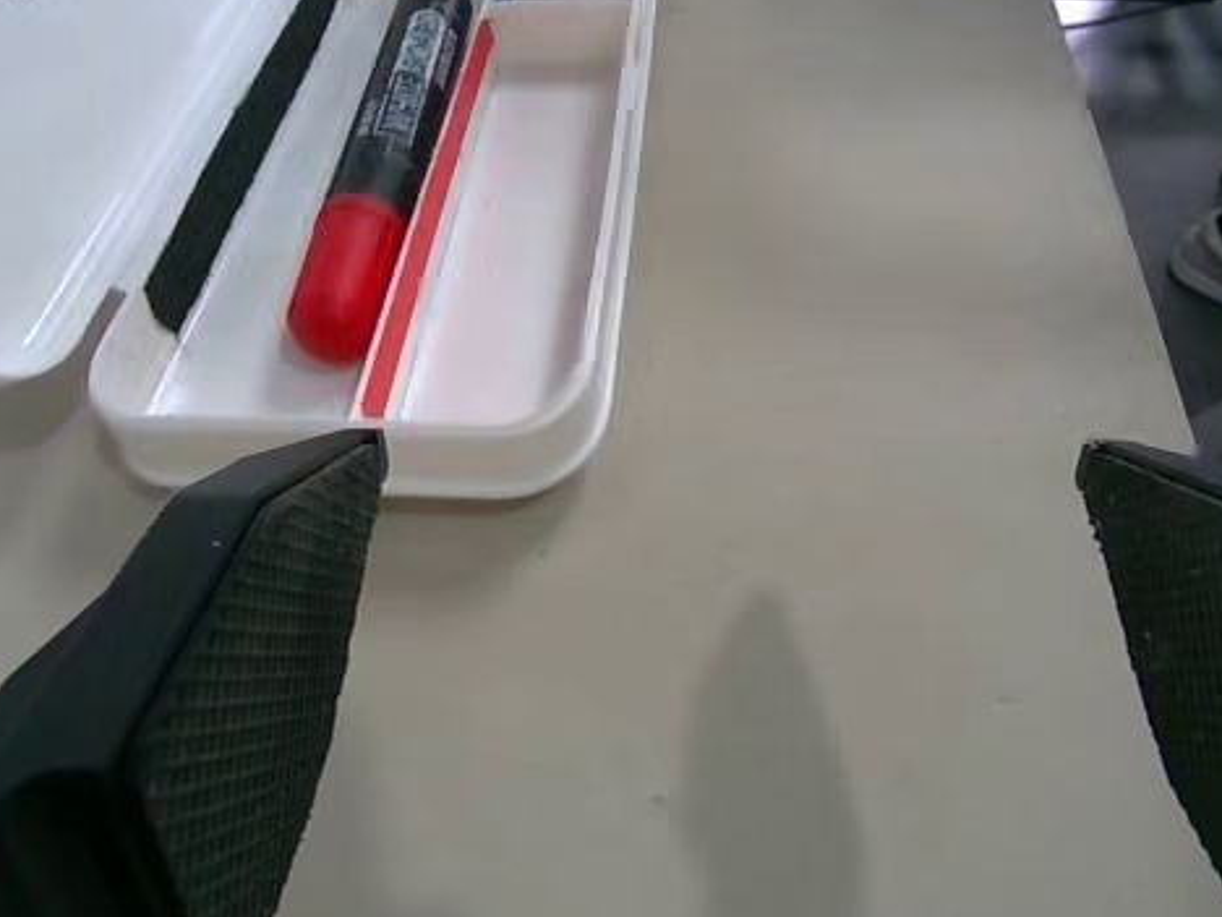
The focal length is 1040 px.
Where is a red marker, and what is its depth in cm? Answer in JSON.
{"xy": [364, 218], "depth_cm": 18.1}
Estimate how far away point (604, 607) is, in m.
0.154
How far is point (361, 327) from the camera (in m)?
0.174
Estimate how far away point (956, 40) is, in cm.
25.6
